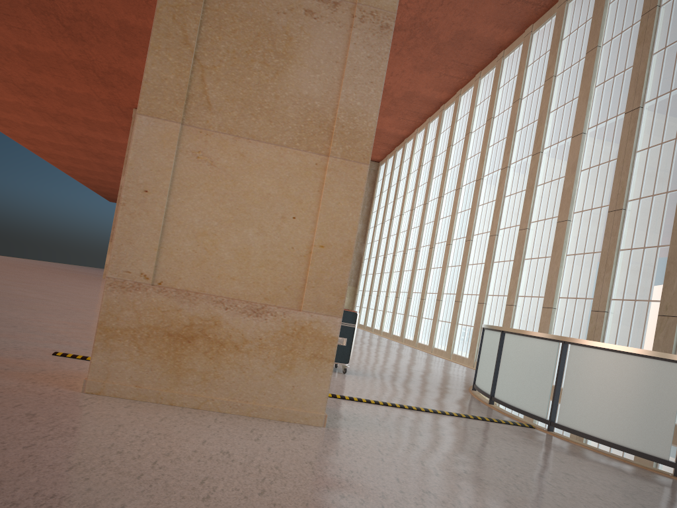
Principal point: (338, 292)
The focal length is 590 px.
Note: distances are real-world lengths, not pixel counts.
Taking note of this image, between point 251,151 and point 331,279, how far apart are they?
6.39 feet

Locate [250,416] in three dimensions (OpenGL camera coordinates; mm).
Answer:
(-1128, -1596, -7532)

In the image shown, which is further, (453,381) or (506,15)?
(506,15)

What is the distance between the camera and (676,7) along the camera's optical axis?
1902 centimetres

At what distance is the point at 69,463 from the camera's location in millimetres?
4673

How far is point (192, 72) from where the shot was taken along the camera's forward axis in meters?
7.43

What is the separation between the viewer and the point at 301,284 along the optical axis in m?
7.68

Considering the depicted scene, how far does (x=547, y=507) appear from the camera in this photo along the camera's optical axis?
5.85 metres

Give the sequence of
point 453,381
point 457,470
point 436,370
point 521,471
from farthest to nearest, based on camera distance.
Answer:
point 436,370 > point 453,381 > point 521,471 > point 457,470

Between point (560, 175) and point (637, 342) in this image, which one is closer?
point (637, 342)

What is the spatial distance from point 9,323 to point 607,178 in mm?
19378

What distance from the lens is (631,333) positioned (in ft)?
60.1

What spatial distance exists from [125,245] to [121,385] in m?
1.75

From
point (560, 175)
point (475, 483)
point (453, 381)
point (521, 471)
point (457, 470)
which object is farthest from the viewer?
point (560, 175)

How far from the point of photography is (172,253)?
741 centimetres

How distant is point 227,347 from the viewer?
7504 mm

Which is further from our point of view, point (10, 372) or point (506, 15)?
point (506, 15)

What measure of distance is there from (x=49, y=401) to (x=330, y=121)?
15.8 ft

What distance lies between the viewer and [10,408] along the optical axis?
594 centimetres

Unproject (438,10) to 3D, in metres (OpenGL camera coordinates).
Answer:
(5.14, 14.44, -30.03)

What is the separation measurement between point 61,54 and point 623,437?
50.6m

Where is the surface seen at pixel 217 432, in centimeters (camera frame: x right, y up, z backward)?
(-133, -155, -647)

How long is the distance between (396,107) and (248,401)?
41.2 metres
